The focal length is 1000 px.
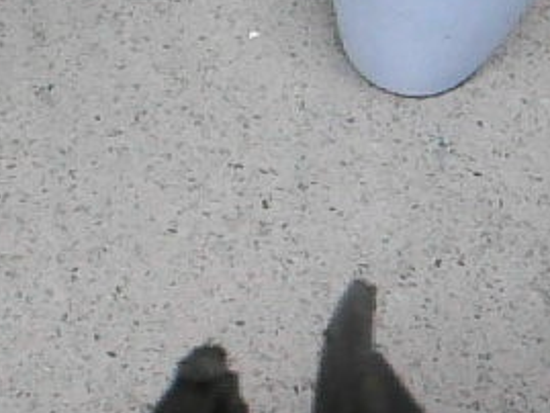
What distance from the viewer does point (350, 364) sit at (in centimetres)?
11.3

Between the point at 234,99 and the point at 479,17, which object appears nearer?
the point at 479,17

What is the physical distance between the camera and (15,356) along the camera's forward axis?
0.32 meters

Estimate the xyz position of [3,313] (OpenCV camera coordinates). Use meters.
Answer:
(-0.087, 0.034, 0.325)

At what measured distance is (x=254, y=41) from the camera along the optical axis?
14.97 inches

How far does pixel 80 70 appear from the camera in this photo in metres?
0.37

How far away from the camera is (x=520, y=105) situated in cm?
37.1

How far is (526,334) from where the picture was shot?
12.93 inches

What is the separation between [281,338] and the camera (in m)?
0.32

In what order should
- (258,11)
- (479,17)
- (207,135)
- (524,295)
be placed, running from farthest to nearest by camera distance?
1. (258,11)
2. (207,135)
3. (524,295)
4. (479,17)

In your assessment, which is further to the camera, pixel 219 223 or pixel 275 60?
pixel 275 60

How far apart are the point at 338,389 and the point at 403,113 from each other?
264mm

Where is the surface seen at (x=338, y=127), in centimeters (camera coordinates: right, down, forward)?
(2.3, -2.9, 36.3)

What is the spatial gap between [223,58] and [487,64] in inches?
3.95

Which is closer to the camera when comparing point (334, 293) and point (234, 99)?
point (334, 293)

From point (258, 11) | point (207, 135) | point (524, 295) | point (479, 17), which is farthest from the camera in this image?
point (258, 11)

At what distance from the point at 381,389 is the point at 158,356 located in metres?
0.22

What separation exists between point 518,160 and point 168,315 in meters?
0.14

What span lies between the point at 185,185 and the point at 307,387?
3.29 inches

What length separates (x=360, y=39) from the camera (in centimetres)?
34.8

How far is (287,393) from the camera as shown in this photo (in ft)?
1.04

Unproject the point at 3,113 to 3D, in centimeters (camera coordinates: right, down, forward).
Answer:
(-9.7, -3.3, 36.0)

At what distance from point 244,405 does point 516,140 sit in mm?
265
